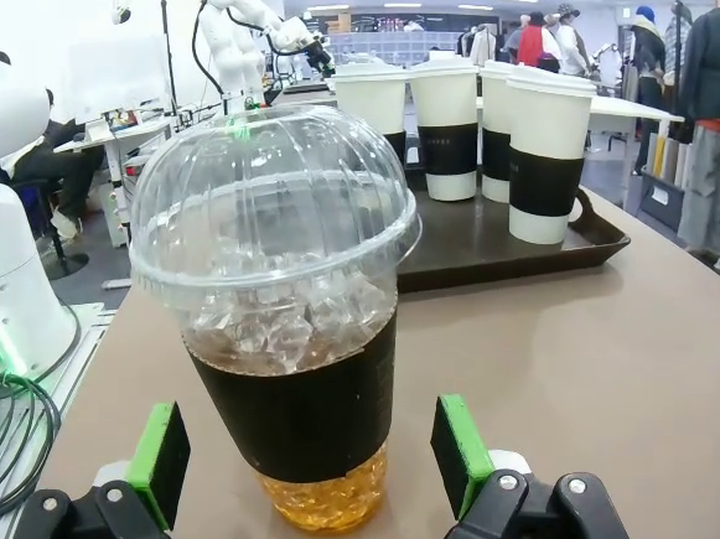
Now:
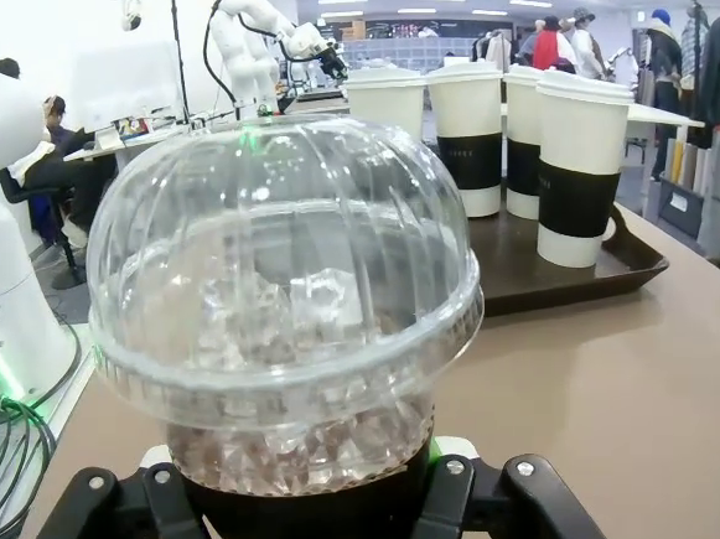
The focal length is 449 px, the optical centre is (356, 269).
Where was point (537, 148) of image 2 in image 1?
[507, 136]
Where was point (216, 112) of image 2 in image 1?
[203, 104]
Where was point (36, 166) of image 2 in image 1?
[25, 158]
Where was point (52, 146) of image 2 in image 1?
[42, 138]
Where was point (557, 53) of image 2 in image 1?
[541, 48]
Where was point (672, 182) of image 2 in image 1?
[653, 176]
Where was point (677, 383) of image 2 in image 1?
[633, 342]
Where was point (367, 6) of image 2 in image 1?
[353, 0]
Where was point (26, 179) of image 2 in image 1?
[16, 170]
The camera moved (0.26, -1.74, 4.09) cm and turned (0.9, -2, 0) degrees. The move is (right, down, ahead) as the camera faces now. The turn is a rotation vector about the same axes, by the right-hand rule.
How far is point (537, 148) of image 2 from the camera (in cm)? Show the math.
In image 1: (507, 136)
Lens distortion: too large to triangulate
Estimated depth ≈ 44.0 cm
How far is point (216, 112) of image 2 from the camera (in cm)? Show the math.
In image 1: (203, 104)
Lens distortion: too large to triangulate
Estimated depth ≈ 224.8 cm
